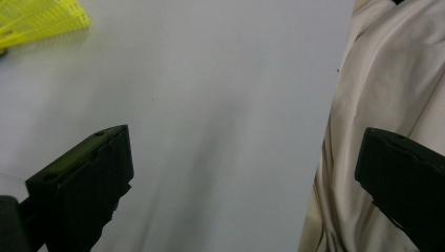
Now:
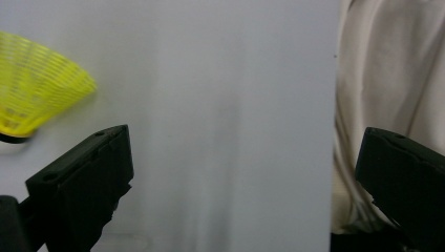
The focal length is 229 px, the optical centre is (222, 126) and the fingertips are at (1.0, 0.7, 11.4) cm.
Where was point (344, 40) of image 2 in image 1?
[347, 64]
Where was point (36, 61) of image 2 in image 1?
out of view
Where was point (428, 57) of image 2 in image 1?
[424, 95]
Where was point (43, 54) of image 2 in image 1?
out of view
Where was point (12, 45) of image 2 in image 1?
out of view
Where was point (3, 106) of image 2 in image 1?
out of view
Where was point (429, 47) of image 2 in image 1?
[426, 86]
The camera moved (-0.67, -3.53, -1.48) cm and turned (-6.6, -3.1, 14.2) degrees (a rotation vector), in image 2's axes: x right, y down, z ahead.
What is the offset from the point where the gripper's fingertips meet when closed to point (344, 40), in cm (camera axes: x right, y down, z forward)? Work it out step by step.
Match in image 1: (347, 64)
Lens distortion: small
With the camera's turn undone = (347, 64) rotated by (6.6, 3.1, -14.2) degrees = (346, -1)
Parallax in y = -1 - 40 = -41 px
Pixels from centre = -1 - 126 = -127 px
Depth = (focal length × move down - pixels from centre × move ahead) / parallax = (229 × (-3.53) - (-127) × (-1.48)) / (-41) = (-808.37 - 187.96) / (-41) = -996.33 / (-41) = 24.3 cm
Right of the camera ≈ 13.1 cm
Down from the camera ≈ -9.2 cm
From the fingertips = (right, down, depth) - fingertips = (13.1, -9.2, 24.3) - (1.0, 0.7, 11.4) = (12.1, -9.9, 12.9) cm
Between the fingers? no
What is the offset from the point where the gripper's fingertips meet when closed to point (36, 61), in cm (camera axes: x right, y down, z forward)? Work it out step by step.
Match in image 1: out of view, so can't triangulate
Depth by eye ≈ 15.2 cm
Right of the camera ≈ -12.5 cm
Down from the camera ≈ -4.4 cm
From the fingertips = (right, down, depth) - fingertips = (-12.5, -4.4, 15.2) - (1.0, 0.7, 11.4) = (-13.5, -5.1, 3.8) cm
Between the fingers? no
